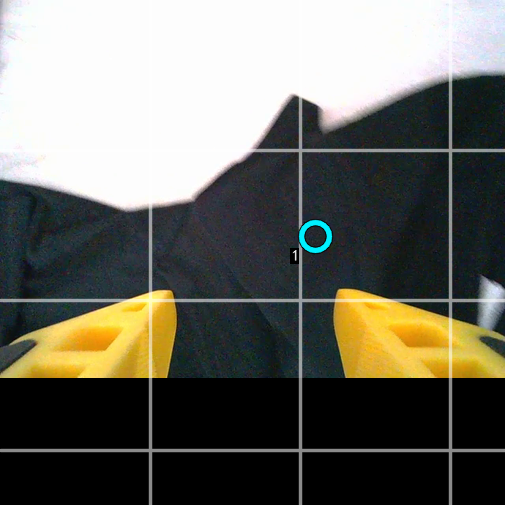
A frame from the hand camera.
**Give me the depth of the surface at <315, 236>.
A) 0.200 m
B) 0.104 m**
A

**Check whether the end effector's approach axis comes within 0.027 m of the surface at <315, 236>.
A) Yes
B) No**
B

